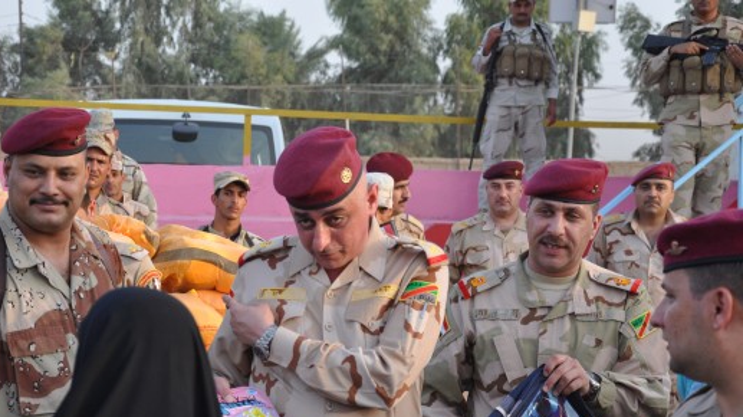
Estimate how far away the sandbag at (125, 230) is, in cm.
655.7
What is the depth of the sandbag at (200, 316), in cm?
616.8
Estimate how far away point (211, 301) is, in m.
6.406
